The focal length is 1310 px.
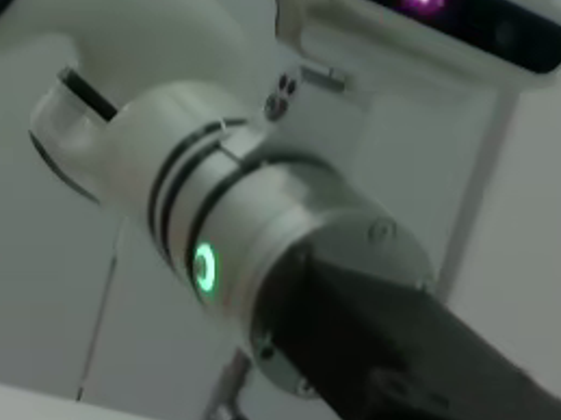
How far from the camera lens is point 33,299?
1.624 meters

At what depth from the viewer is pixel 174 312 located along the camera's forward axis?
1.614m

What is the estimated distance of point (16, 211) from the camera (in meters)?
1.594

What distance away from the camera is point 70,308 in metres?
1.624

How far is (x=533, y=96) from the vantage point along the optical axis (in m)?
1.403

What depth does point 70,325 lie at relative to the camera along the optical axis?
1.631m

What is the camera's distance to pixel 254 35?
148.8 cm

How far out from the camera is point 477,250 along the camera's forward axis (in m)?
1.467

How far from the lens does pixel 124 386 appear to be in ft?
5.410
